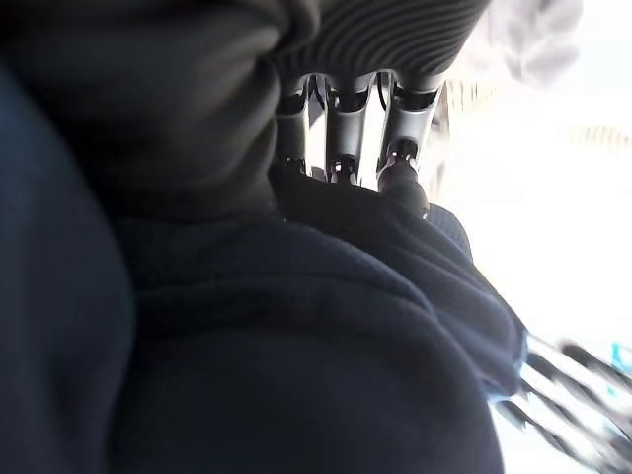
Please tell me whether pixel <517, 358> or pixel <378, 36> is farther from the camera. Pixel <517, 358>
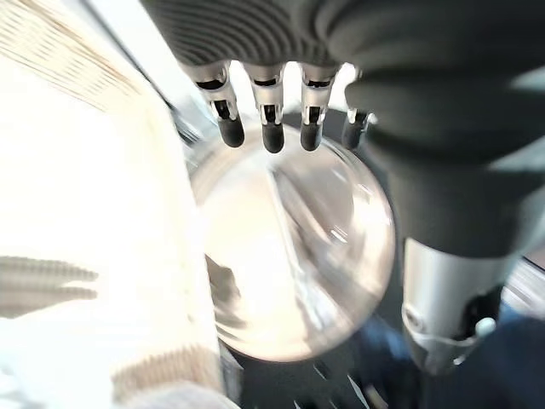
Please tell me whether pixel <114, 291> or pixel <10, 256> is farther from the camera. Pixel <114, 291>
